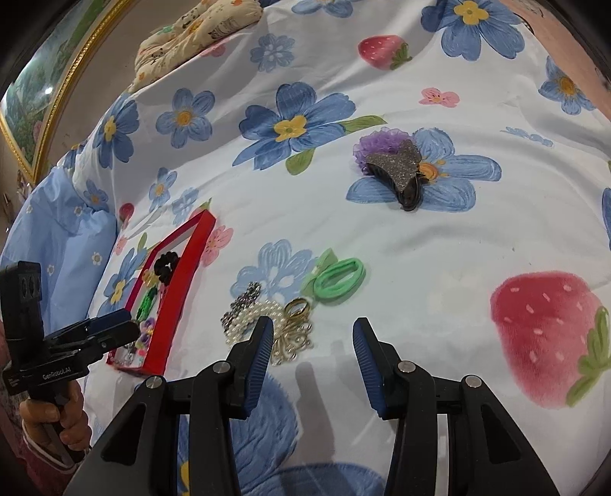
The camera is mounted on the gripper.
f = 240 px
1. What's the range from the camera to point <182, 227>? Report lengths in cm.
around 41.7 centimetres
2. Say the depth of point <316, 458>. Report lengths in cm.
around 10.9 centimetres
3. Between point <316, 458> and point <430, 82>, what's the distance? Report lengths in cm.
around 58.4 centimetres
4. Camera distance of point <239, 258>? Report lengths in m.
around 0.286 metres
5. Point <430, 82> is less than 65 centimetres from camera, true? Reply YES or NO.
YES
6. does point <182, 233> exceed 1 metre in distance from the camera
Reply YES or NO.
NO
